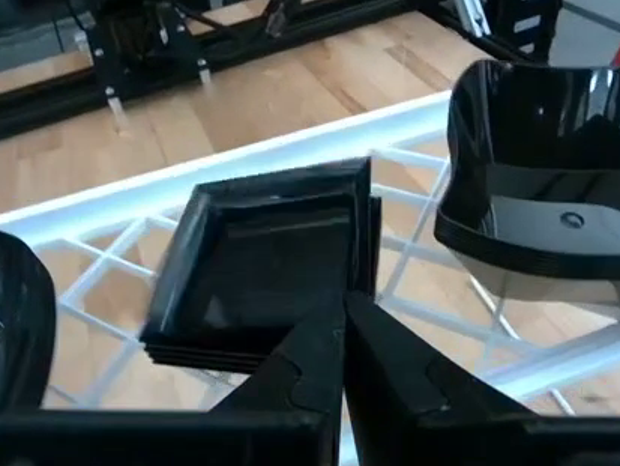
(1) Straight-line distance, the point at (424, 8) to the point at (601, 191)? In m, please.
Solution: around 0.538 meters
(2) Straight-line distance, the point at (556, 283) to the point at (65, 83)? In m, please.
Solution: around 0.602 meters
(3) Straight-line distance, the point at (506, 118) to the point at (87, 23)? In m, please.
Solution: around 0.509 meters
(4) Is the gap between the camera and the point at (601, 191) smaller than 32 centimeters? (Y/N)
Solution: Y
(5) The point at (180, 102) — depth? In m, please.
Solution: around 0.541 meters
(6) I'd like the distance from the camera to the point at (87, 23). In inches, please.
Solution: around 20.8 inches
